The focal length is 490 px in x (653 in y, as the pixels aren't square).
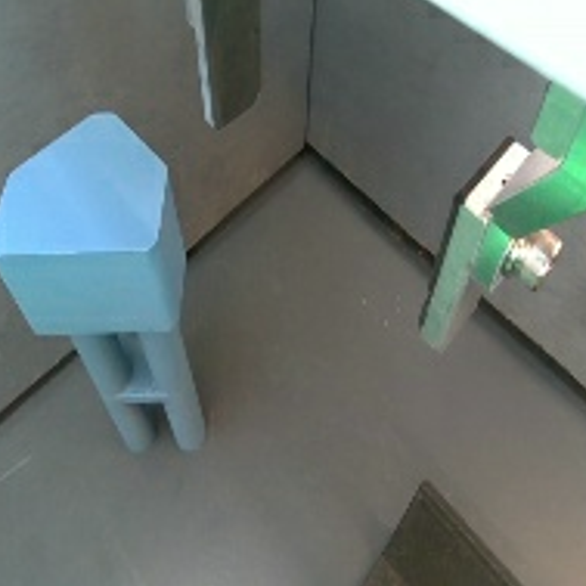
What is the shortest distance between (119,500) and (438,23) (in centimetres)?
32.3

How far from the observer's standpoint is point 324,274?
1.173 ft

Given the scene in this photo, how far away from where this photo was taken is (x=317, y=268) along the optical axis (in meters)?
0.360

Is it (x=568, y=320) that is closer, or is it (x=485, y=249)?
(x=485, y=249)

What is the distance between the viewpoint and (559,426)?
301 millimetres

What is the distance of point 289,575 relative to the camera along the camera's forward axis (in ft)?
0.867

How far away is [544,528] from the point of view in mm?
273

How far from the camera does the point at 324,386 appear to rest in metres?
0.316

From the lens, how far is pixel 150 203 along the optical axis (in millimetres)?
184

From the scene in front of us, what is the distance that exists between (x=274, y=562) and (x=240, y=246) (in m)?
0.175

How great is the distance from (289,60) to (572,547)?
32.1cm

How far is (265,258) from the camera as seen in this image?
1.196 ft

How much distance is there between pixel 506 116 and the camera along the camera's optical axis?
1.068ft

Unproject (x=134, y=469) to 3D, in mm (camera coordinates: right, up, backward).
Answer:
(-95, -80, -292)

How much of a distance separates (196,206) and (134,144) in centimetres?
16.2

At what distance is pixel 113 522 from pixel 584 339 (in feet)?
0.978

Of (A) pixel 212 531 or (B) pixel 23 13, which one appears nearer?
(A) pixel 212 531

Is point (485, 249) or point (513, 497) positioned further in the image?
point (513, 497)

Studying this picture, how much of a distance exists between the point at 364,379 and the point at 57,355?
0.658ft

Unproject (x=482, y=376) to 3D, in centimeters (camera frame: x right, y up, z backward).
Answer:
(12.4, -4.1, -31.8)

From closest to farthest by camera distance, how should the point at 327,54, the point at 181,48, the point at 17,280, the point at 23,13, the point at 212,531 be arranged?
the point at 17,280 < the point at 212,531 < the point at 23,13 < the point at 181,48 < the point at 327,54

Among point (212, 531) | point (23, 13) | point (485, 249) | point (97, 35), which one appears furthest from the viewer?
point (97, 35)

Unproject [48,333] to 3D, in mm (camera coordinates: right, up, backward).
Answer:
(-103, -13, -203)
